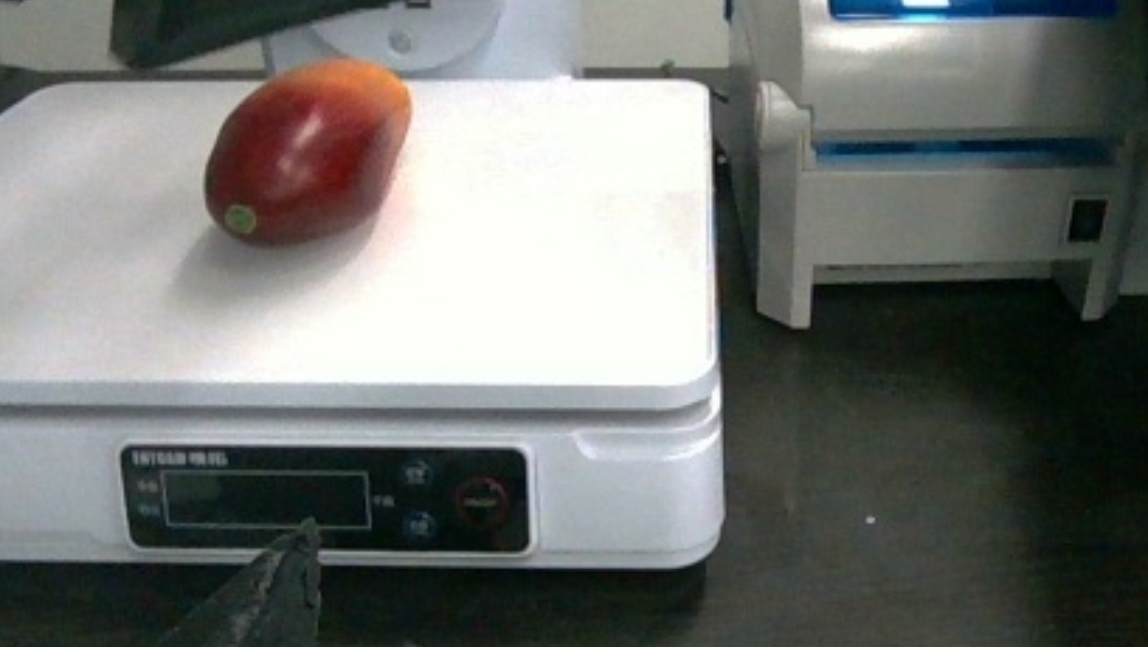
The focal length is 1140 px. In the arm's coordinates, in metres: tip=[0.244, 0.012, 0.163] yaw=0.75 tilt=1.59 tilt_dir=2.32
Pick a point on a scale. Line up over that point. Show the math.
Scale: at (21, 361)
Going straight down, the gripper lands: below the picture
Error right in the picture ≈ -0.218 m
Error up in the picture ≈ 0.232 m
Picture right, in the arm's axes = (cos(yaw), sin(yaw)) = (cos(0.75), sin(0.75)) = (0.732, 0.682)
Picture up, in the arm's axes = (-sin(yaw), cos(yaw)) = (-0.682, 0.732)
Move = error right · picture right + error up · picture up = -0.218 · (0.732, 0.682) + 0.232 · (-0.682, 0.732) = (-0.318, 0.021) m
New position = tip + move = (0.244, 0.012) + (-0.318, 0.021) = (-0.074, 0.033) m
Length of the move = √((-0.318)² + 0.021²) = 0.319 m
Lined up before the move (within 0.02 m)? 0.319 ≥ 0.02, so no
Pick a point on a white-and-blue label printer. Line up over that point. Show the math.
White-and-blue label printer: at (941, 60)
Going straight down, the gripper lands: below the picture
Error right in the picture ≈ 0.104 m
Error up in the picture ≈ 0.396 m
Picture right, in the arm's axes = (cos(yaw), sin(yaw)) = (cos(0.75), sin(0.75)) = (0.732, 0.682)
Picture up, in the arm's axes = (-sin(yaw), cos(yaw)) = (-0.682, 0.732)
Move = error right · picture right + error up · picture up = 0.104 · (0.732, 0.682) + 0.396 · (-0.682, 0.732) = (-0.194, 0.361) m
New position = tip + move = (0.244, 0.012) + (-0.194, 0.361) = (0.050, 0.373) m
Length of the move = √((-0.194)² + 0.361²) = 0.410 m
Lined up before the move (within 0.02 m)? 0.410 ≥ 0.02, so no
